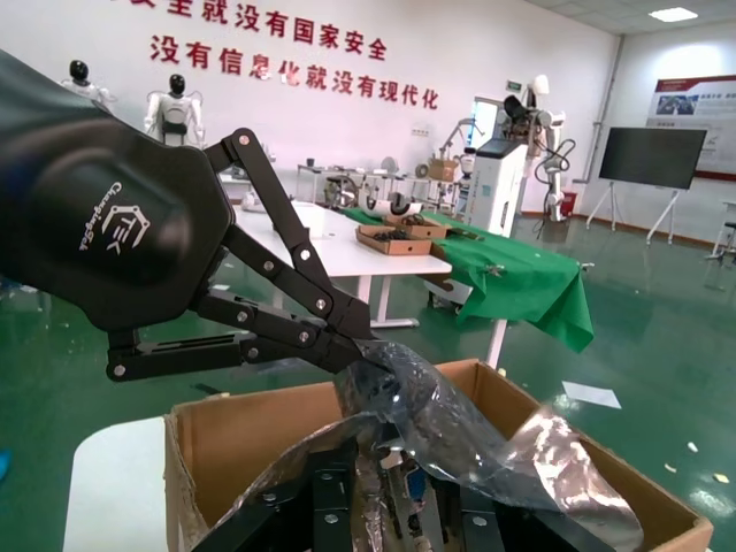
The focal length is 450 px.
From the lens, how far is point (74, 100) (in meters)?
0.164

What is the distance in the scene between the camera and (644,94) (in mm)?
6293

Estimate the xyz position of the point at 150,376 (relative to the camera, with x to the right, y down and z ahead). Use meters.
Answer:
(-0.090, 0.040, 0.184)

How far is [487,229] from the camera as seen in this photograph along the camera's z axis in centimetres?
307.6

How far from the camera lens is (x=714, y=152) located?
5.631 metres

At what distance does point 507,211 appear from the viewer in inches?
122.61

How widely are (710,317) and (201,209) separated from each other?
14.815 ft

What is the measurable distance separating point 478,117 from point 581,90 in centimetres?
181.8

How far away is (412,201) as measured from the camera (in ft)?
7.483

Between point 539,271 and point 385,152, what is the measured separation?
4875mm

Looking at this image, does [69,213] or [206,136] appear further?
[206,136]

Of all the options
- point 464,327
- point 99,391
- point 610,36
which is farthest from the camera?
point 610,36

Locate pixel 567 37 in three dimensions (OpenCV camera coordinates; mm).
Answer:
(2929, -3591, 6627)

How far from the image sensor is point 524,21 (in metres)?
6.354

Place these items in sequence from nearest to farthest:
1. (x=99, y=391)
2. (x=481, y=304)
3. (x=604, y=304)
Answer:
(x=481, y=304) < (x=99, y=391) < (x=604, y=304)

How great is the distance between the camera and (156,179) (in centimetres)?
16.8

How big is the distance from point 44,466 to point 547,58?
744.5 cm

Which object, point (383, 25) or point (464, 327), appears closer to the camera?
point (464, 327)

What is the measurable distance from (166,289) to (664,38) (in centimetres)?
794.7

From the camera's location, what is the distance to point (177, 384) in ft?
6.771

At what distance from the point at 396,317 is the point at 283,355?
2.862m

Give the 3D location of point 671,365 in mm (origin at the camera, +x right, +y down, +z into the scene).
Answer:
(1821, 523, 2702)

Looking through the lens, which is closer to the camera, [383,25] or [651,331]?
[651,331]
